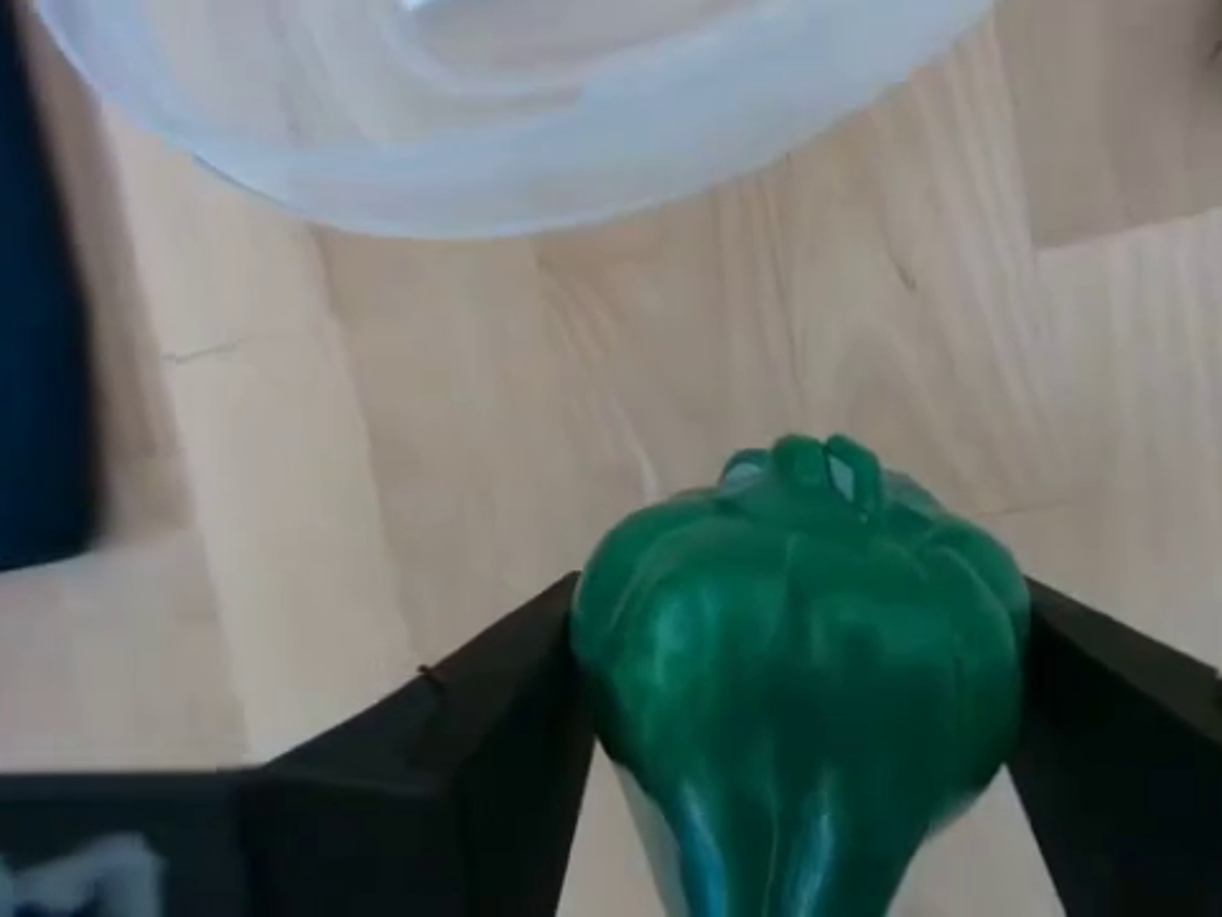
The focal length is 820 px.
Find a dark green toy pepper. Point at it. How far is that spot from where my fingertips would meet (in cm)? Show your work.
Where the fingertips would meet: pixel (788, 602), depth ≈ 10.9 cm
Dark green toy pepper: pixel (798, 625), depth ≈ 7.3 cm
Forward = object depth - fingertip depth = 7.3 - 10.9 = -3.6 cm
Right of the fingertips ≈ -0.3 cm
Down from the fingertips ≈ -0.4 cm
Total distance = √(forward² + right² + down²) = √((-3.6)² + (-0.3)² + (-0.4)²) = 3.6 cm
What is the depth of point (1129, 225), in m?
0.146
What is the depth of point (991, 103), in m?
0.148
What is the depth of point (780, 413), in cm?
16.1
